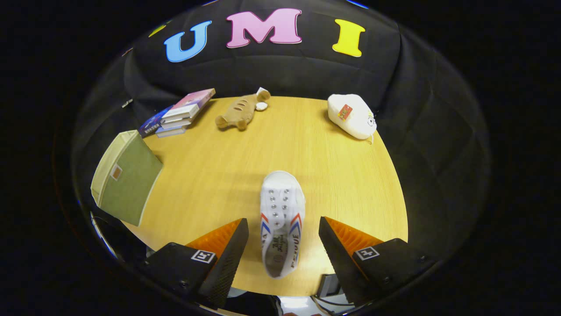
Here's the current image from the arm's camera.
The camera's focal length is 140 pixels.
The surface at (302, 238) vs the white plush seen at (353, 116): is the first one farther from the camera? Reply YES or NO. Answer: NO.
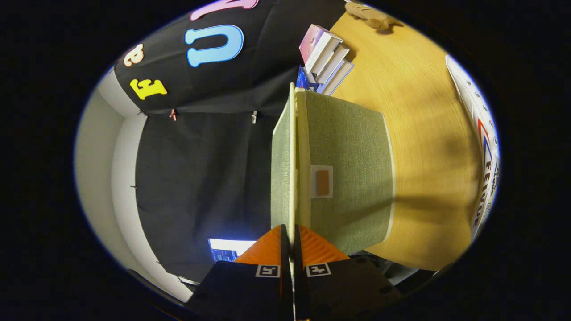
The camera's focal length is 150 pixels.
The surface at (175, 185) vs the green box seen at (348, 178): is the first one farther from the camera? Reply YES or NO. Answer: YES.
